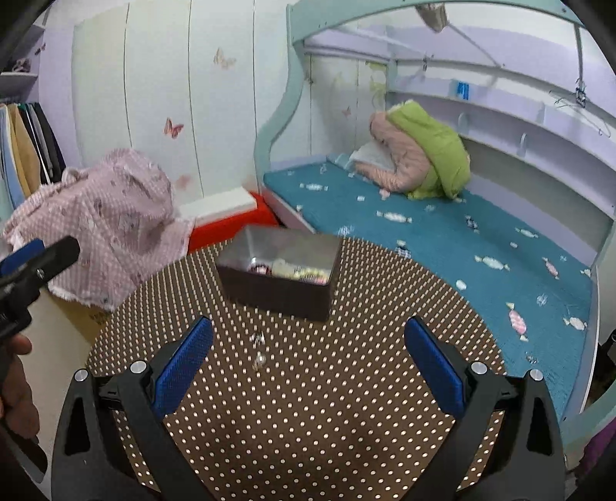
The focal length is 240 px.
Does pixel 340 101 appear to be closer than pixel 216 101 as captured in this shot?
No

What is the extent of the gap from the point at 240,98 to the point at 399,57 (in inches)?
51.97

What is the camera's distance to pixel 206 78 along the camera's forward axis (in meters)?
1.02

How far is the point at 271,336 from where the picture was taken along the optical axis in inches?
10.67

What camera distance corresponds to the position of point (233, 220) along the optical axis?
1.25m

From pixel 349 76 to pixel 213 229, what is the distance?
4.739 ft

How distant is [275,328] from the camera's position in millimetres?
279

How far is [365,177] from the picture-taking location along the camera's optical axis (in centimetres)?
146.7

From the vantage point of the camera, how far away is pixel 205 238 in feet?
3.96

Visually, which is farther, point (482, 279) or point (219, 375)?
point (482, 279)

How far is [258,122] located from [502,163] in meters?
1.60

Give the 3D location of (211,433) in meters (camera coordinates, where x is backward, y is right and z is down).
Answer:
(-0.168, -0.094, 0.178)

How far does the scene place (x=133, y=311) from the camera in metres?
0.29

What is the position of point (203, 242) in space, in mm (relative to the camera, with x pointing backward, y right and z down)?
(-1212, -569, -49)

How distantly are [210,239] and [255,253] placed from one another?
971 mm

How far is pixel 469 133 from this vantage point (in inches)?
45.16

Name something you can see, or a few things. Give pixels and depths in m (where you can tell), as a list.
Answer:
- pink checked cloth [104,216]
- round brown polka-dot table [328,405]: 0.198 m
- blue candy-print mattress [462,239]: 0.903 m
- dark rectangular tin box [280,281]: 0.257 m

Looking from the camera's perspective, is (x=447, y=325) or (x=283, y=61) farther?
(x=283, y=61)
